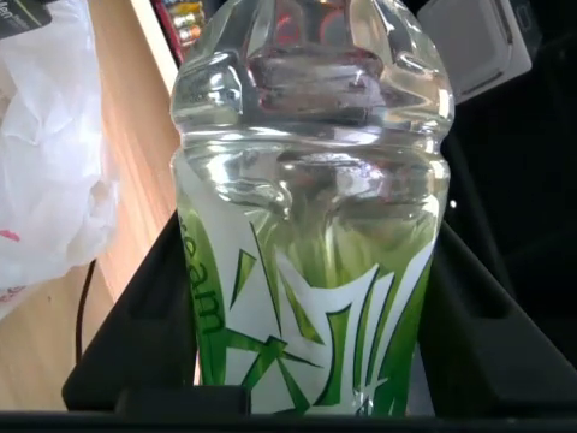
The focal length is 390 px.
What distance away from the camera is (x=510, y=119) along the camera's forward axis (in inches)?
115.44

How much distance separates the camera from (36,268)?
21.5cm

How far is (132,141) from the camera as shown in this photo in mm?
487

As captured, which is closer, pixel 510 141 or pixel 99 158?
pixel 99 158

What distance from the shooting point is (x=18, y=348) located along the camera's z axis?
0.829 feet

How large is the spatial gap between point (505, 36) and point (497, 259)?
1.839m

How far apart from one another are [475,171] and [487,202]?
0.272 metres

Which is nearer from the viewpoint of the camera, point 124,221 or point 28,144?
point 28,144

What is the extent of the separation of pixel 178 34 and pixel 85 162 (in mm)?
1605

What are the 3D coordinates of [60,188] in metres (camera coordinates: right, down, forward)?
(-0.166, -0.021, 0.280)

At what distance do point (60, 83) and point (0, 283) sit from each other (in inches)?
7.23

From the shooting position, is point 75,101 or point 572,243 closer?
point 75,101

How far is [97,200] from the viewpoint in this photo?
0.295 m

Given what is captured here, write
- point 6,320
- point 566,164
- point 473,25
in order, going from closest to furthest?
point 6,320 → point 473,25 → point 566,164

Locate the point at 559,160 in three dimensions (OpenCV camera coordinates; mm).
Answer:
(1903, -394, 2815)

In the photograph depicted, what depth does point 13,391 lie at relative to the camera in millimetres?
234

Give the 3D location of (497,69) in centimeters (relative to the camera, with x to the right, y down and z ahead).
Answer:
(117.6, -83.3, 225.1)

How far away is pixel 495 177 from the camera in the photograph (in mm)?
3131

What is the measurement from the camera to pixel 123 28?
0.490 m

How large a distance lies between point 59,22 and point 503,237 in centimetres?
351.8

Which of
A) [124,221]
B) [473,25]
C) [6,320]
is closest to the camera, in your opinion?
[6,320]

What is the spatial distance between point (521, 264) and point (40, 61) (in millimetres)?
3593

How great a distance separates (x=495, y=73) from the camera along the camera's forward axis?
2.263 meters
